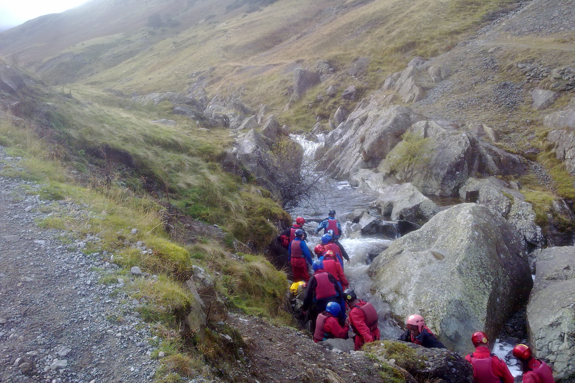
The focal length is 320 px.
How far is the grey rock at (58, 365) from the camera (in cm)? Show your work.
Endpoints: (50, 366), (67, 362)
Physical span ≈ 17.0 cm
Span in the image = √((67 − 50)² + (366 − 362)²) = 17 px
Distance from the camera = focal length × physical span ÷ span in the image = 320 × 17.0 ÷ 17 = 320.0 cm
